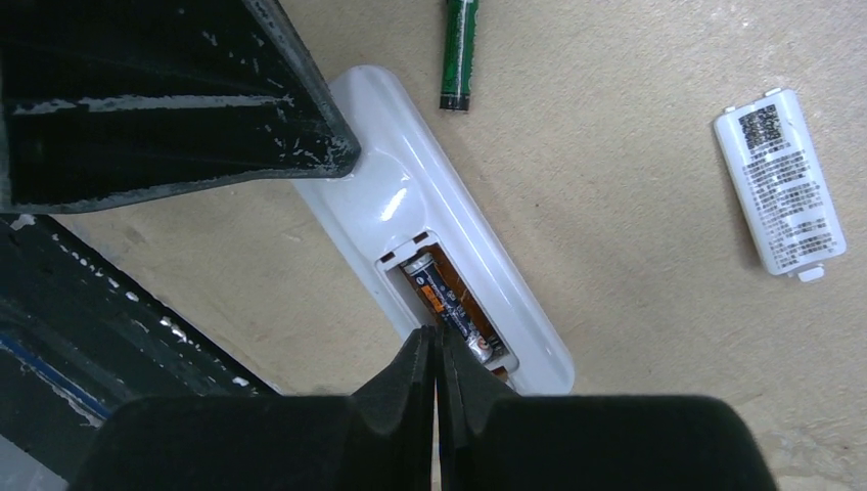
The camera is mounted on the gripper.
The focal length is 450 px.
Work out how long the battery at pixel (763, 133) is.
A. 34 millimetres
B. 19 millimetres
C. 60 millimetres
C.

